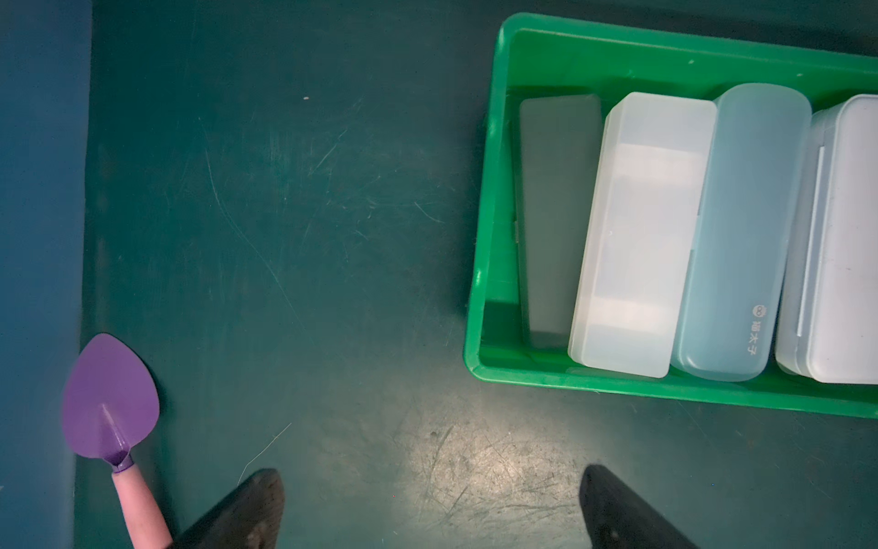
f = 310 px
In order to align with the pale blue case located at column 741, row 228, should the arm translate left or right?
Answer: right
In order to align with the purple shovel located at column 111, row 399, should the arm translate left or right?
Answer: left
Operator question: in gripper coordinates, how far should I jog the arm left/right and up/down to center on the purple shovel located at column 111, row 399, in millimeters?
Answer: Shift 289 mm to the left and 118 mm down.
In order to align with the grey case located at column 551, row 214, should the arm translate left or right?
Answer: right
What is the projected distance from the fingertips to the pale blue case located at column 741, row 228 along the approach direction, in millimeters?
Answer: That'd be 176 mm.
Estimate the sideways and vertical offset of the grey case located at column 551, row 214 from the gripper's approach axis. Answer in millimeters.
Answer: The sideways and vertical offset from the gripper's axis to the grey case located at column 551, row 214 is 100 mm to the right and 22 mm up.
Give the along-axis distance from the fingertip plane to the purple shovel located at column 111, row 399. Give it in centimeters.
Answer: 14.0 cm ahead.
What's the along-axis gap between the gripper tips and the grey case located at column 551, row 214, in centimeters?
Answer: Still 19.7 cm.
